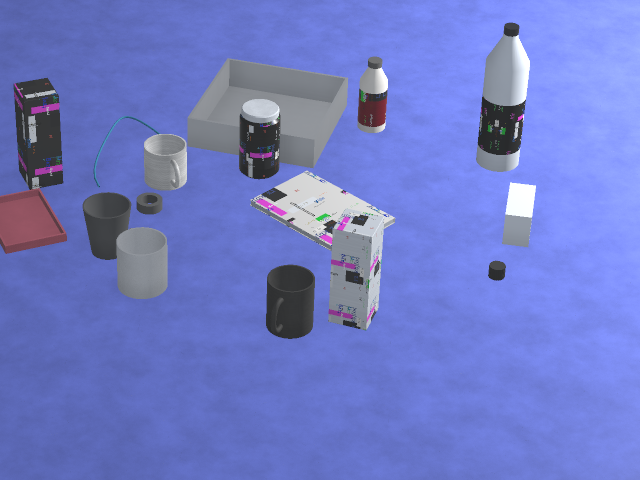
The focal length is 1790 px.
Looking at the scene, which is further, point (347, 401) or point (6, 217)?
point (6, 217)

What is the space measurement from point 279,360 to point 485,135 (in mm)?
783

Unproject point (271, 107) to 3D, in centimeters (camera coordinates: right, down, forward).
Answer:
(-9.6, -26.3, 356.6)

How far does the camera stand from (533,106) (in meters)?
3.906

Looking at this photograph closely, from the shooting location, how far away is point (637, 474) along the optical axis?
9.549 feet

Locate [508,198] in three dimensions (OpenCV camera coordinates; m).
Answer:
(0.364, -0.080, 3.463)

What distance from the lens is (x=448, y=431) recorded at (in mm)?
2983

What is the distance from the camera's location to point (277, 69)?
387.1 cm

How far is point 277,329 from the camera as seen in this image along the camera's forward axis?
3145 millimetres

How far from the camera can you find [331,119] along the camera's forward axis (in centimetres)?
374.8

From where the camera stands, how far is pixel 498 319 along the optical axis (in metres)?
3.250

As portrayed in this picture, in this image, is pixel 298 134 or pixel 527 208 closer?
pixel 527 208

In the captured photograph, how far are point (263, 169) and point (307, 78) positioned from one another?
1.138 ft

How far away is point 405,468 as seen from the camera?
2902 millimetres

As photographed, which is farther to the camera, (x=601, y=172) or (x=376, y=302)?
(x=601, y=172)

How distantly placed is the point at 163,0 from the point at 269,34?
0.983 feet

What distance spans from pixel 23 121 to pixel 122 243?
38.0 cm
